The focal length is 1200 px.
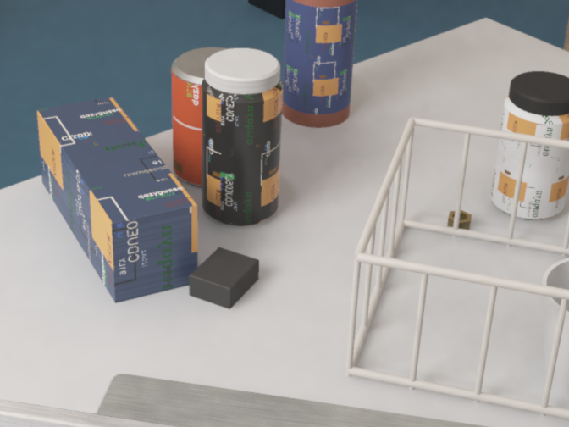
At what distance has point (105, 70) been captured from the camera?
2726mm

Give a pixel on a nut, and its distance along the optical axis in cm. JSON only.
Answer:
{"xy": [462, 219], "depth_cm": 105.3}

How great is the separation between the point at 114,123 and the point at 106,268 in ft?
0.499

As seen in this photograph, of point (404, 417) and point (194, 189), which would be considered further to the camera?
point (194, 189)

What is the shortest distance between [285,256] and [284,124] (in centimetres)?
23.6

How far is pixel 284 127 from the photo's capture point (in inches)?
47.05

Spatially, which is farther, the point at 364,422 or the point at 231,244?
the point at 231,244

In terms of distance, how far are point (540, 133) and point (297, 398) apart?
1.077ft

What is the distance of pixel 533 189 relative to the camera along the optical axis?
103.8 centimetres

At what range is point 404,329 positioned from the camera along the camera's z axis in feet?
3.021

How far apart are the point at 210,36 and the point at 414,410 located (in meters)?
2.163

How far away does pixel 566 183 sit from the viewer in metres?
1.050

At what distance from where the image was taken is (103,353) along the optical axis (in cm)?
88.4

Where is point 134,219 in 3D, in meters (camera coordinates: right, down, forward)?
(-0.113, 0.004, 0.904)

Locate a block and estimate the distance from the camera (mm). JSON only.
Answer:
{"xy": [223, 278], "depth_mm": 935}

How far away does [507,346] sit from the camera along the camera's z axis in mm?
907

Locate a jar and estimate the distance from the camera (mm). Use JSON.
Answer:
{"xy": [544, 165], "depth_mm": 1025}

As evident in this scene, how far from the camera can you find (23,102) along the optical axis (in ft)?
8.454

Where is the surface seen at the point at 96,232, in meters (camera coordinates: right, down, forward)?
(-0.149, 0.015, 0.945)
